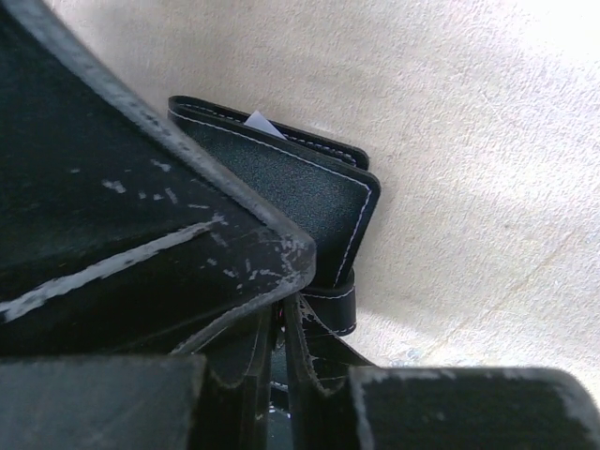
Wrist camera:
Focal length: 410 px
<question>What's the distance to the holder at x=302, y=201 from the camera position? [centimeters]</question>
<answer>13.5 centimeters</answer>
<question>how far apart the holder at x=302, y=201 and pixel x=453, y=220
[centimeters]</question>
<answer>4.9 centimeters</answer>
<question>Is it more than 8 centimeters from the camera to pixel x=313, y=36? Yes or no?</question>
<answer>yes</answer>
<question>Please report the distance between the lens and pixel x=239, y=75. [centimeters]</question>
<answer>13.7 centimeters</answer>
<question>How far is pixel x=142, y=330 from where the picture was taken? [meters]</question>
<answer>0.077 meters</answer>
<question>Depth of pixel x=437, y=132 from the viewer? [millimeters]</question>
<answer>124 millimeters</answer>
